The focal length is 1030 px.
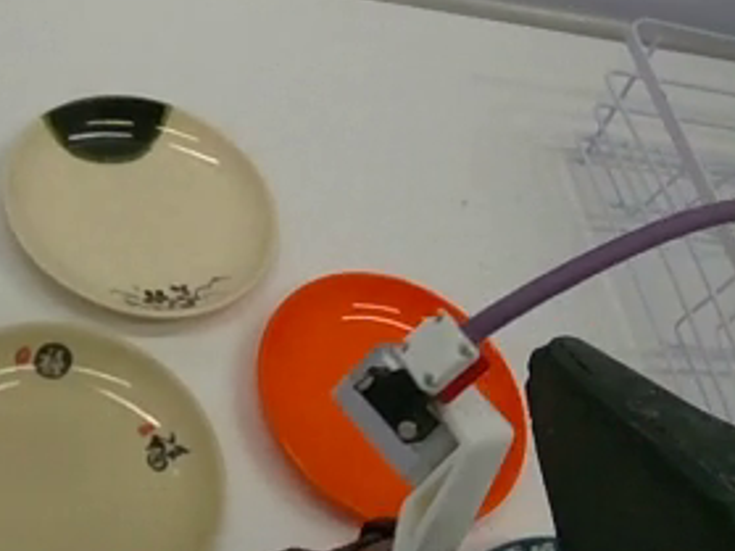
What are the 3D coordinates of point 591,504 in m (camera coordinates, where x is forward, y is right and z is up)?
(0.127, 0.027, -0.027)

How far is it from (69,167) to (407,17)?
1.050ft

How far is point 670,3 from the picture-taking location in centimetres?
90.6

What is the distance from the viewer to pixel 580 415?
0.428 ft

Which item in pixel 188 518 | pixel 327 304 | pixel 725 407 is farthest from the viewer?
pixel 725 407

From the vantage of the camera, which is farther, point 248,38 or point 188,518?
point 248,38

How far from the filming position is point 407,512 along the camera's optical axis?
0.291 meters

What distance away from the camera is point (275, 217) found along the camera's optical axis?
58.1 centimetres

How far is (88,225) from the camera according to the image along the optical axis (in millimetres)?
532

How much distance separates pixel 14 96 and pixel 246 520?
10.80 inches

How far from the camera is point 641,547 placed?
0.110 metres

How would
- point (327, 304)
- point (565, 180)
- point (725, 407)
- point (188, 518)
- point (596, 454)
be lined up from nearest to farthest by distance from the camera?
point (596, 454), point (188, 518), point (327, 304), point (725, 407), point (565, 180)

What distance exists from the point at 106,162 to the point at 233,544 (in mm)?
223

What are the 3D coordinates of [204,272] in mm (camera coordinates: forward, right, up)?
(545, -88, 2)

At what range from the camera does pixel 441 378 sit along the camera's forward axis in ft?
0.952

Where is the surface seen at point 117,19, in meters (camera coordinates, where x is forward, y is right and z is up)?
(0.640, -0.159, 0.162)

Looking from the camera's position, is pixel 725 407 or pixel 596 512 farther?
pixel 725 407

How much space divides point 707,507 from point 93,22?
23.66 inches

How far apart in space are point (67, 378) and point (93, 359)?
0.015m

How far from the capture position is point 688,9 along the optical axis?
3.009ft

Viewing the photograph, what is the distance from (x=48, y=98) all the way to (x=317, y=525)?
285mm

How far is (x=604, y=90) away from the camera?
0.811 meters

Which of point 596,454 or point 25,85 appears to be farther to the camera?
point 25,85
